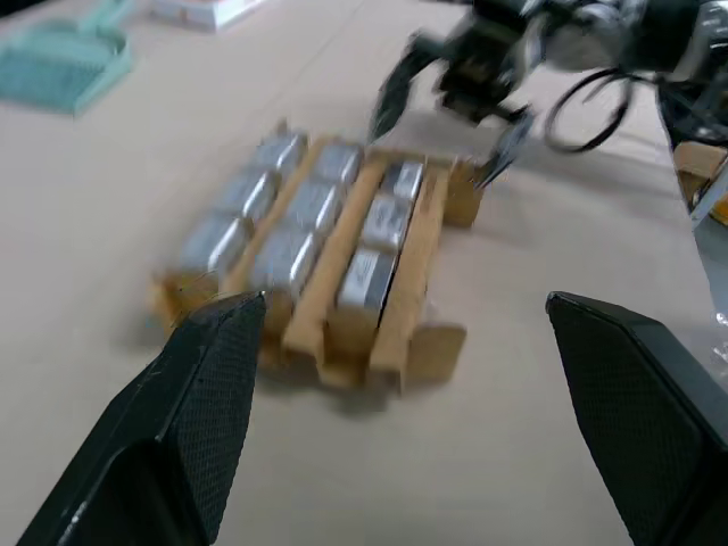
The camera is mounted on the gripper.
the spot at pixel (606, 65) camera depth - 32.5 cm
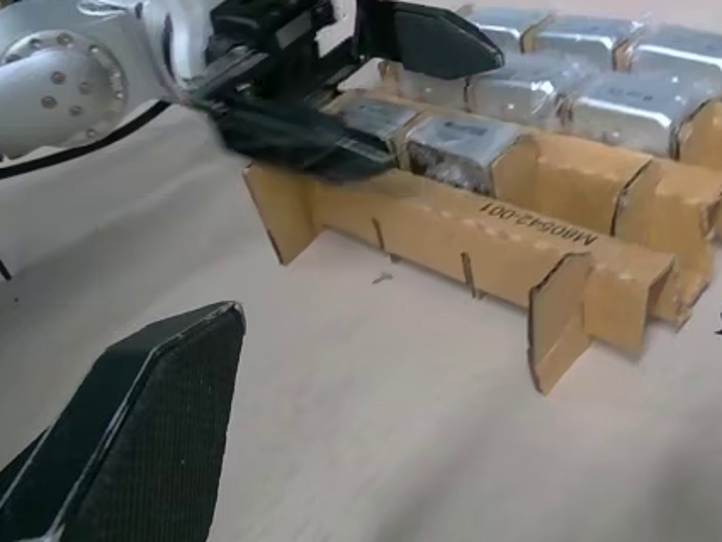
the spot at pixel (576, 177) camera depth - 23.9 cm
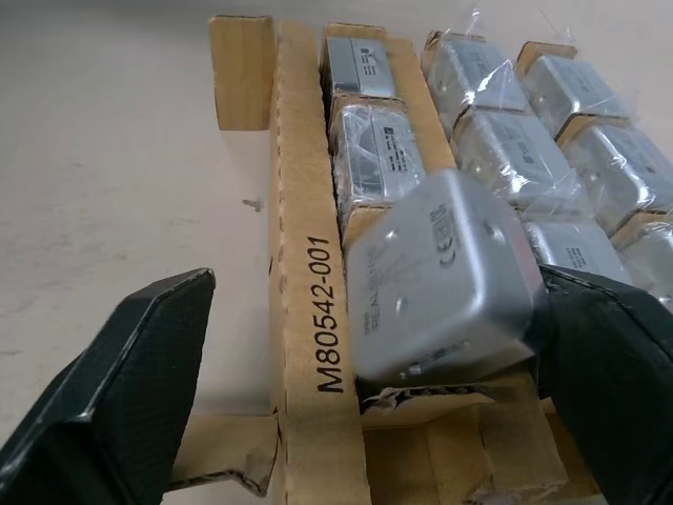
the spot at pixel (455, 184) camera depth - 9.0 cm
